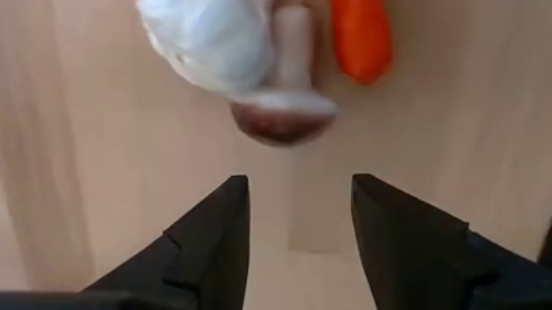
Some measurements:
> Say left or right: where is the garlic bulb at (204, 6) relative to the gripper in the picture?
Left.
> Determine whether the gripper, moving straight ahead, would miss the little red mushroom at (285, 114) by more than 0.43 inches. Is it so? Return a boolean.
True
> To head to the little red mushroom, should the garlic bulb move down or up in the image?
Down.
